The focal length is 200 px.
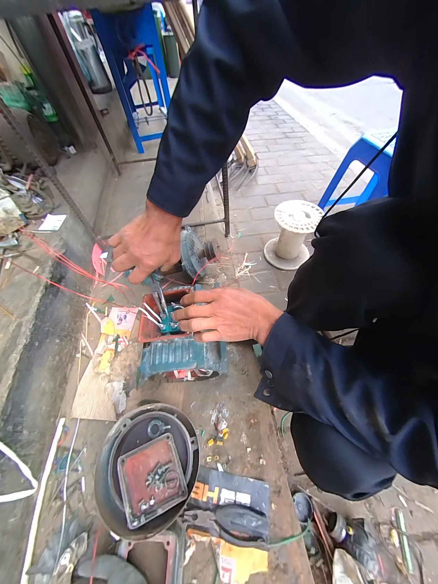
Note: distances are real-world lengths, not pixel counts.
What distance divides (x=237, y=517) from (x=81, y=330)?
24.50 inches

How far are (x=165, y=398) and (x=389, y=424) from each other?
463 millimetres

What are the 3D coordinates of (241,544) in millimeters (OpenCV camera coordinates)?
(43, 487, 387)

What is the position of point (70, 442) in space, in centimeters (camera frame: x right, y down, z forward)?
(-35.3, 36.0, 47.8)

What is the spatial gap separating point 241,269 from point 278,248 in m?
0.204

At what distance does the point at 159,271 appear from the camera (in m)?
0.370

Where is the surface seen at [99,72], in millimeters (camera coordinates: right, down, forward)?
(-895, -1642, 1495)

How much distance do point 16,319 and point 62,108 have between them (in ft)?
3.257

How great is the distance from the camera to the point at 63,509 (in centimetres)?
42.2

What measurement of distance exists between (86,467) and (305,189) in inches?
67.19

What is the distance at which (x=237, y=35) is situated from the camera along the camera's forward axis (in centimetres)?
18.6

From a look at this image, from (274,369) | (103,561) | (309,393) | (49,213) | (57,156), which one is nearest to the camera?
(309,393)

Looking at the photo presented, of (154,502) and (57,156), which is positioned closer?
(154,502)

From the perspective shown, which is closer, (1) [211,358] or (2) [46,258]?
(1) [211,358]

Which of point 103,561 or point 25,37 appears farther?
point 25,37

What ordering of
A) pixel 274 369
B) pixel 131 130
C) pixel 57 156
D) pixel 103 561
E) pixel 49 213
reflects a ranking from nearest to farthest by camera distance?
pixel 274 369 < pixel 103 561 < pixel 49 213 < pixel 57 156 < pixel 131 130

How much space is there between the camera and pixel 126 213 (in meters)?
1.018

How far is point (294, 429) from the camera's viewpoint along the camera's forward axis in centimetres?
32.9

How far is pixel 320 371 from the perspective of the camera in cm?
25.5

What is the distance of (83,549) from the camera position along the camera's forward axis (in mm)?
370

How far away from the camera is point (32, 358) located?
0.458 metres

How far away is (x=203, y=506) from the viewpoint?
0.412 meters

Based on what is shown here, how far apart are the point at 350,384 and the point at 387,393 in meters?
0.033
